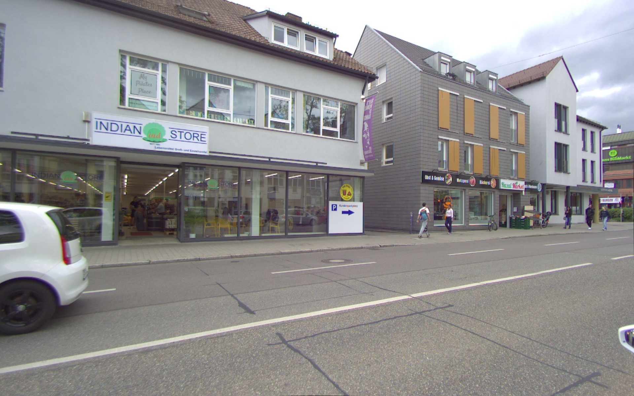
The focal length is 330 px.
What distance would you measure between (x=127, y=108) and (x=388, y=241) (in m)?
10.7

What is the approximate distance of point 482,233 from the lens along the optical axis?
1720 centimetres

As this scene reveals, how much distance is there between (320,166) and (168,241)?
6.69 meters

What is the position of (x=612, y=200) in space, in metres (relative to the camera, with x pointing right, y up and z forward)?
(54.90, 0.08, 61.03)

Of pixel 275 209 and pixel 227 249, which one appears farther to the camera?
pixel 275 209

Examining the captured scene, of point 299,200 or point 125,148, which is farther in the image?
point 299,200

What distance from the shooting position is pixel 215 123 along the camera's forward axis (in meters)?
13.0

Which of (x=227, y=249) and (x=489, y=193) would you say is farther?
(x=489, y=193)

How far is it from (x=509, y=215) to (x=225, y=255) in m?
22.1

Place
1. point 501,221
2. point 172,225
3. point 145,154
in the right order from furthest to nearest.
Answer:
point 501,221 → point 172,225 → point 145,154

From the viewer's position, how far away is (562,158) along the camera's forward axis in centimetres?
2810

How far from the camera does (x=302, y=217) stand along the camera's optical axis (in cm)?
1671

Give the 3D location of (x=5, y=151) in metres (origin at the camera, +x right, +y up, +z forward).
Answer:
(-9.87, 1.48, 10.22)

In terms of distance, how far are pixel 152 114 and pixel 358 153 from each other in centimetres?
948

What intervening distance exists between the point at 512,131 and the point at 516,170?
2786 mm

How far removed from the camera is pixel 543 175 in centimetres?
2601

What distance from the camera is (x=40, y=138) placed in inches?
368

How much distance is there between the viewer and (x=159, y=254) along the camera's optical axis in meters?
9.14

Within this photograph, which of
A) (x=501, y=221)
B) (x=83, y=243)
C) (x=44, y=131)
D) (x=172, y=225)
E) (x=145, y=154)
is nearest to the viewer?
(x=83, y=243)

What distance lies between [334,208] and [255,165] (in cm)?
447

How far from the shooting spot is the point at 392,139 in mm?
20414

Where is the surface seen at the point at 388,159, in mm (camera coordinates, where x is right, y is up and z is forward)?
(5432, 3090, 25395)

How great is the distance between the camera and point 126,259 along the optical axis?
8442 mm
